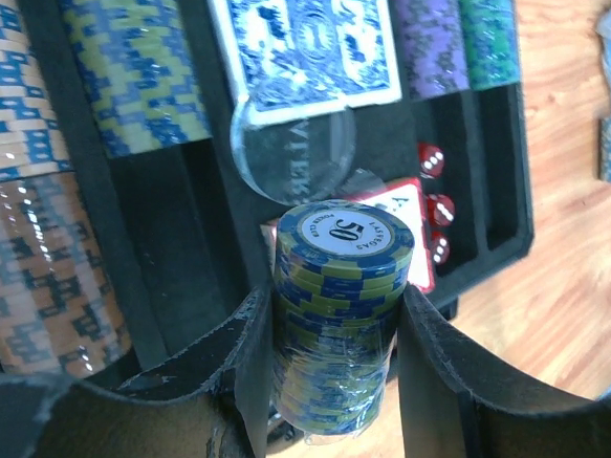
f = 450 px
The depth of the blue card deck seen at (305, 37) is 0.200 meters.
The depth of the point at (365, 424) is 0.146 meters.
The depth of the point at (336, 91) is 0.207 meters.
The depth of the point at (137, 39) is 0.158 meters.
